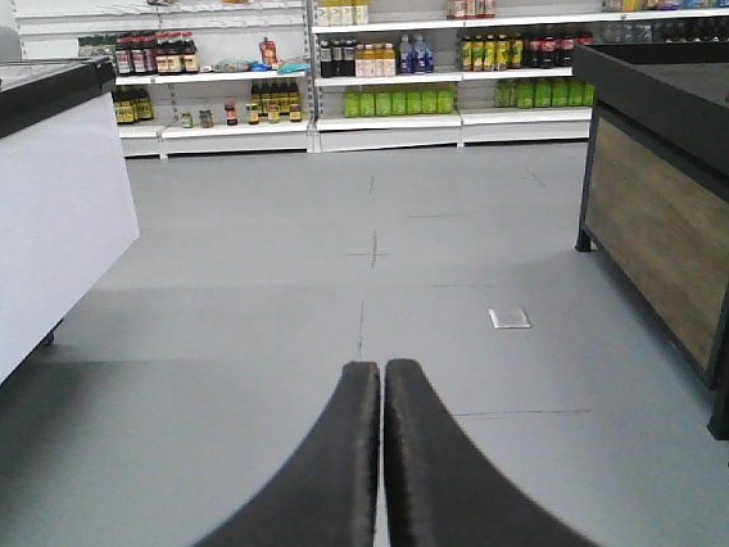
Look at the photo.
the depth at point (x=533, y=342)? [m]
Roughly 1.912 m from the viewpoint.

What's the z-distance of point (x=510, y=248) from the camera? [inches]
Its depth is about 99.5 in.

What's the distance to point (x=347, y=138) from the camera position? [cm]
The camera is 394.8 cm from point (x=347, y=138).

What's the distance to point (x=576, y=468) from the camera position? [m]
1.445 m, roughly.

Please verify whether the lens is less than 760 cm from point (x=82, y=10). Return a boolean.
true

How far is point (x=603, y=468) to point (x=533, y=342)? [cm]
Looks like 52.5 cm.

